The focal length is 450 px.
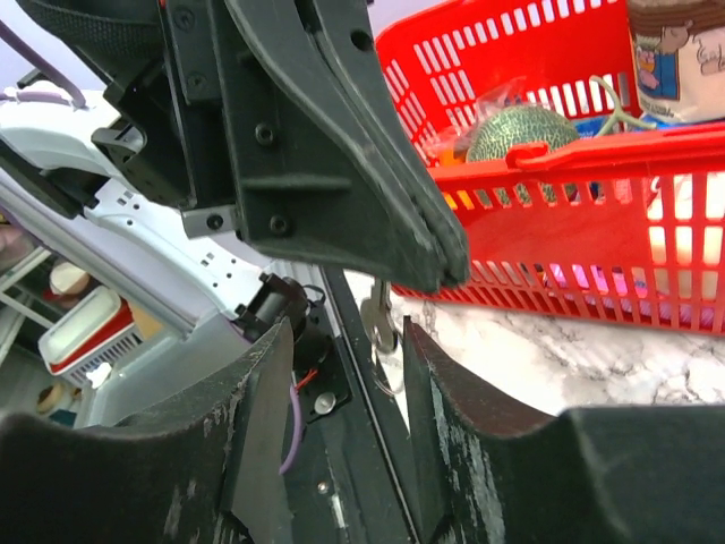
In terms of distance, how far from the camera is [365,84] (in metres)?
0.128

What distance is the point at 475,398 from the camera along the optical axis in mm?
84

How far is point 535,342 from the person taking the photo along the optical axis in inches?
18.26

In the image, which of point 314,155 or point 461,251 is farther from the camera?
point 314,155

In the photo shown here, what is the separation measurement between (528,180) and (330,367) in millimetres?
384

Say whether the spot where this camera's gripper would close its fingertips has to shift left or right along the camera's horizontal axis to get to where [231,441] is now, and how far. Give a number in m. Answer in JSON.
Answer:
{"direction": "left", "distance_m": 0.019}

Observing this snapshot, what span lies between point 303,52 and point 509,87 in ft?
1.646

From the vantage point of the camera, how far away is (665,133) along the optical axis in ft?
0.726

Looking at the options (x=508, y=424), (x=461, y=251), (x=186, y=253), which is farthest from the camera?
(x=186, y=253)

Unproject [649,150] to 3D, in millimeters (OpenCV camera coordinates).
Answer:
(146, -64, 227)

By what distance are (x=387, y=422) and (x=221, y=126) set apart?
16.27 inches

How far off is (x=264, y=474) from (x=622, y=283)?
357mm

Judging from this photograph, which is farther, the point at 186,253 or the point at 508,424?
the point at 186,253

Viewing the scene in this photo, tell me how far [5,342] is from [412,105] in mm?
2508

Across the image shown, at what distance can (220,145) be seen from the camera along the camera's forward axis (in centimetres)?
15.8

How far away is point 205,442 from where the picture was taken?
6.9 cm

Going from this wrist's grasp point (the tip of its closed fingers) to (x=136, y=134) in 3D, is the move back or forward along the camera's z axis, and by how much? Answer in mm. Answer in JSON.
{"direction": "forward", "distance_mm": 119}

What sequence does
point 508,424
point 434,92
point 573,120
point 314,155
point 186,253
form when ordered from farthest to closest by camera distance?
point 434,92 > point 573,120 > point 186,253 > point 314,155 > point 508,424

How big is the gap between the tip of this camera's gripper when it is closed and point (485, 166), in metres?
0.202

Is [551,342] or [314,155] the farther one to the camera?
[551,342]

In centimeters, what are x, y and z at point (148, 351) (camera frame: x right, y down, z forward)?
(-44.0, 15.7, 89.9)

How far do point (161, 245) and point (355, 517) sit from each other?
346 mm

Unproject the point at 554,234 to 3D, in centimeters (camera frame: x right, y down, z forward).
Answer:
(14.5, -3.1, 34.1)

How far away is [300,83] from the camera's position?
121 mm

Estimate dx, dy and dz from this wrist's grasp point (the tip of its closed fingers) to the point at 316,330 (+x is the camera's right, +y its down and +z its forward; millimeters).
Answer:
(-60, 55, 449)

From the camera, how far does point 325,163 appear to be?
12.9 cm

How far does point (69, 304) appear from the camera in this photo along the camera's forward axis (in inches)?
87.14
